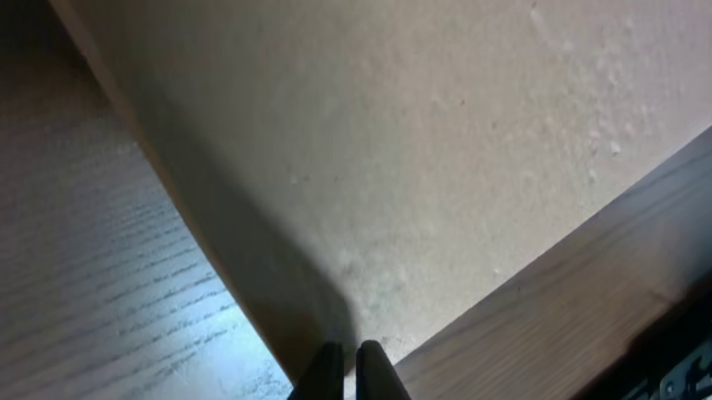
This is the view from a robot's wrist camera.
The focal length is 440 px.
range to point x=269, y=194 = 3.3 in
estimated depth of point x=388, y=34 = 3.4 in
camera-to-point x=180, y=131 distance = 3.0 in
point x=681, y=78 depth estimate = 5.3 in
